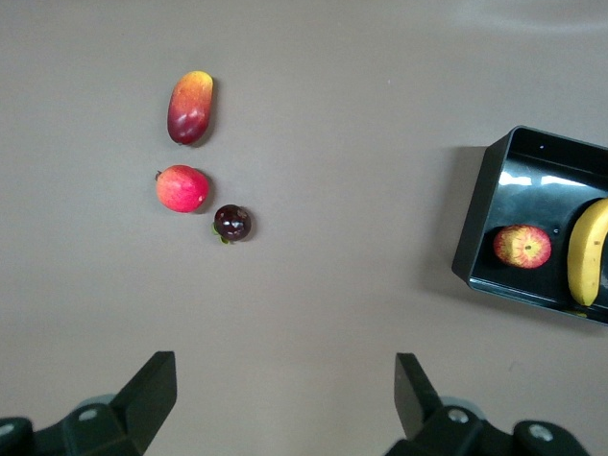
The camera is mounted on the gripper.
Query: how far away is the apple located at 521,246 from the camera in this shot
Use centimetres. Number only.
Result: 55.7
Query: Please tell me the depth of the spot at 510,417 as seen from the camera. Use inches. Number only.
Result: 24.9
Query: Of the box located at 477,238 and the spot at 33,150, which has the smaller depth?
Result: box located at 477,238
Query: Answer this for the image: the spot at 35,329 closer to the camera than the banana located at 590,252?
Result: No.
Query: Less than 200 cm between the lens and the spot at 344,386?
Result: Yes.
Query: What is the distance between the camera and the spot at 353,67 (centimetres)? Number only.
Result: 62.2
